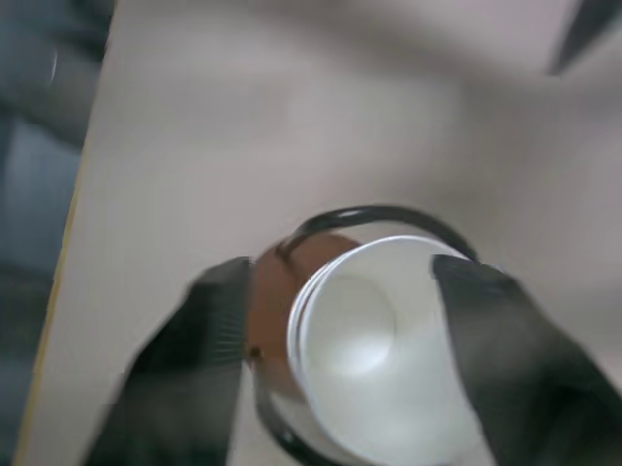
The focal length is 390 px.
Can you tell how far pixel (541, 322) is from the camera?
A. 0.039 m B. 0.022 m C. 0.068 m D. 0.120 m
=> C.
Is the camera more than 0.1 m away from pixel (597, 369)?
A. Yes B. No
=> B.
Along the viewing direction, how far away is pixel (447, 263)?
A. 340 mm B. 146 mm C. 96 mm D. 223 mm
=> C.
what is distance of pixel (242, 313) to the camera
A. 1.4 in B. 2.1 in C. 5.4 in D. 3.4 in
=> D.
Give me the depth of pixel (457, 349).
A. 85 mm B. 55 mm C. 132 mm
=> A.
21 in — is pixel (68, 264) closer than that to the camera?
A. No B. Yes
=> B.
